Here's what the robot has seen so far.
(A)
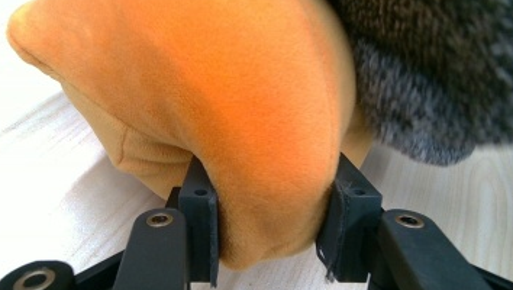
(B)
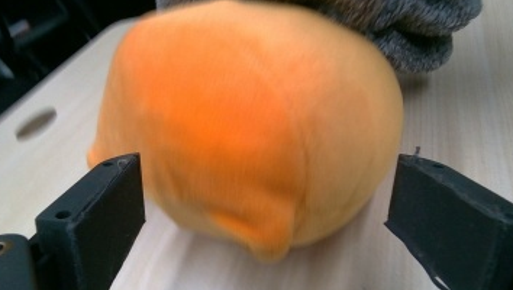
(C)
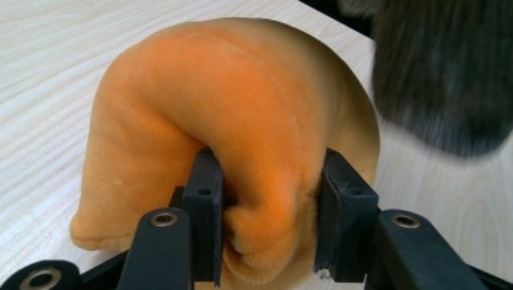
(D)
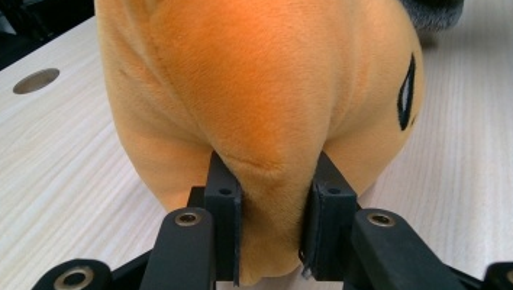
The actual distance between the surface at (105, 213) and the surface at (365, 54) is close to 0.158 meters.
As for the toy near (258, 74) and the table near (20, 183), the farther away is the table.
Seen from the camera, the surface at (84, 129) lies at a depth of 0.240 meters.
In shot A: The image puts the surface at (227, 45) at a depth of 0.068 meters.
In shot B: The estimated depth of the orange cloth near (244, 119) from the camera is 0.098 meters.
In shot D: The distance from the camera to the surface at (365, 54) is 0.090 meters.
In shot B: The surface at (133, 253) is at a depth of 0.177 meters.
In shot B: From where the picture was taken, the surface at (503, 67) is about 0.204 meters away.
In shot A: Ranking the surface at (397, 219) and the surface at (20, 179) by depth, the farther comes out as the surface at (20, 179).
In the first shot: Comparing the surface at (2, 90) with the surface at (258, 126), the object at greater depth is the surface at (2, 90).
